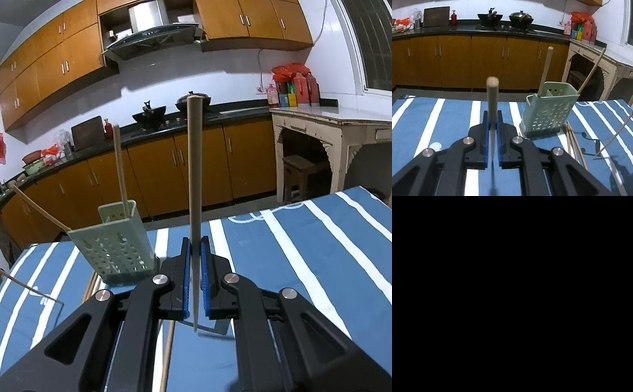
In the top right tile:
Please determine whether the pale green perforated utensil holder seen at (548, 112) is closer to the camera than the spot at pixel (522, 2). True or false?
true
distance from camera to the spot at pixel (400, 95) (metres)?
about 1.234 metres
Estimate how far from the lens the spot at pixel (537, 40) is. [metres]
about 1.344 metres
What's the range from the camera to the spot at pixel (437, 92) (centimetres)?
about 144.1 centimetres
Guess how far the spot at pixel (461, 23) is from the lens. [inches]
about 59.8 inches
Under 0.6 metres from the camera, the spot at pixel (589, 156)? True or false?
true
